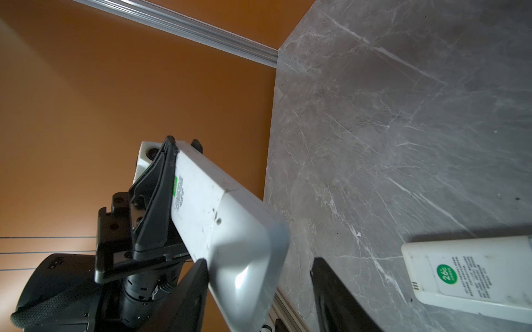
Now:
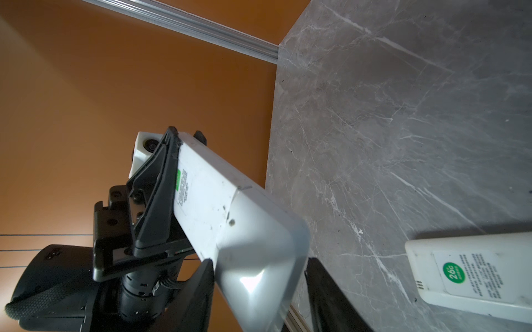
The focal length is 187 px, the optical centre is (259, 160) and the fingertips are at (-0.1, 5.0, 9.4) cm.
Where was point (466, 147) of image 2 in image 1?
[458, 155]
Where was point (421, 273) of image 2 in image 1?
[416, 275]
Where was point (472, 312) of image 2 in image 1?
[463, 311]
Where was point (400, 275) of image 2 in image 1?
[397, 277]
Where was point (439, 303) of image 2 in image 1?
[433, 303]
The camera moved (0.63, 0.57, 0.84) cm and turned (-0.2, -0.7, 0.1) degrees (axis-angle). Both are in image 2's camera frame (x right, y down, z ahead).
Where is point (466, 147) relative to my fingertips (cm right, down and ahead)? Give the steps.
Match in image 1: (458, 155)
Lens distortion: small
Corrected for the turn = (458, 155) rotated by (0.2, 0.7, -0.1) degrees = (463, 154)
Disparity in y = 154 - 147 = 7 px, too small to triangulate
Depth ≈ 17.5 cm
Right of the camera = (x - centre x) × depth / focal length = (466 - 259) × 17.5 / 187 = 19.4 cm
Down from the camera = (y - centre y) × depth / focal length = (147 - 160) × 17.5 / 187 = -1.2 cm
Offset = (right, down, depth) - fingertips = (19.4, -1.2, 17.5) - (-0.1, 5.0, 9.4) = (19.5, -6.2, 8.1) cm
Between the fingers? no
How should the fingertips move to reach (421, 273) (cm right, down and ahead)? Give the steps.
Match in image 1: (416, 275)
Lens distortion: small
Corrected for the turn = (416, 275) rotated by (0.2, 0.7, -0.1) degrees = (420, 275)
Disparity in y = 275 - 273 = 2 px, too small to triangulate
Depth ≈ 18.3 cm
Right of the camera ≈ 15.9 cm
Down from the camera ≈ 10.4 cm
Offset = (right, down, depth) - fingertips = (15.9, 10.4, 18.3) - (-0.1, 5.0, 9.4) = (16.0, 5.4, 8.9) cm
Between the fingers? no
